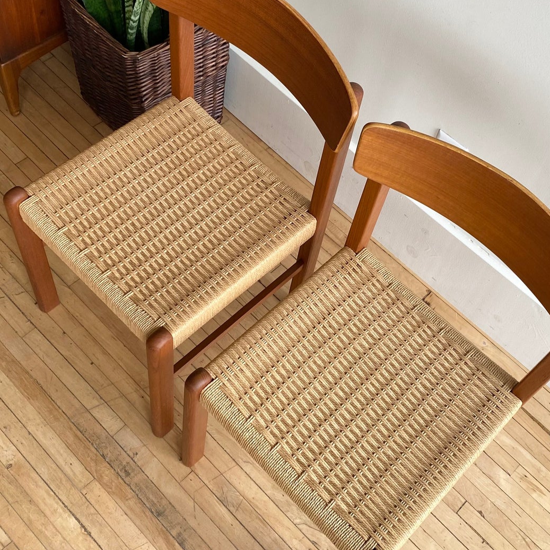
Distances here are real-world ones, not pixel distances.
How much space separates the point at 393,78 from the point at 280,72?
1.10 feet

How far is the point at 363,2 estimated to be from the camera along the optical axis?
53.3 inches

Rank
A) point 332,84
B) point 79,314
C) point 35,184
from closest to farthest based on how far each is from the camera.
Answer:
point 332,84, point 35,184, point 79,314

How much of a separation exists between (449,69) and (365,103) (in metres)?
0.27

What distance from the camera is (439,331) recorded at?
3.91ft

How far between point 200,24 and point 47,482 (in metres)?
0.95

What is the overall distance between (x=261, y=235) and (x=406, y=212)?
493 millimetres

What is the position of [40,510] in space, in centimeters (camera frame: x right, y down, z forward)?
(-47, 47, 136)

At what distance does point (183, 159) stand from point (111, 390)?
55cm

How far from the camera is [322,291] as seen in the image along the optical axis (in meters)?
1.21

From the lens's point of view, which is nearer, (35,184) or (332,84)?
(332,84)

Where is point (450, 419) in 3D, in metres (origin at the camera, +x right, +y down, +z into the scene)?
(0.29, 0.24, 1.11)

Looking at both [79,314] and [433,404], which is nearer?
[433,404]

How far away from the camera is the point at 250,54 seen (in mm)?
1203

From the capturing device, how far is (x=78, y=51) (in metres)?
1.65

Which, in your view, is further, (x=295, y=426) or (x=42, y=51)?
(x=42, y=51)

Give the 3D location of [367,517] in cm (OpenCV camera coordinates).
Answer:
(14, 36, 101)

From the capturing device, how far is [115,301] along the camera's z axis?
3.80ft

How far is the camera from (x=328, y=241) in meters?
1.75

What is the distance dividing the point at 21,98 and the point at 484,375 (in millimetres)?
1426

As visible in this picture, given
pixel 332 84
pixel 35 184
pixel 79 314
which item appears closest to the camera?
pixel 332 84

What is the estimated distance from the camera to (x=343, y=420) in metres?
1.09

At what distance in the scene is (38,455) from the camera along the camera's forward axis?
4.64 ft
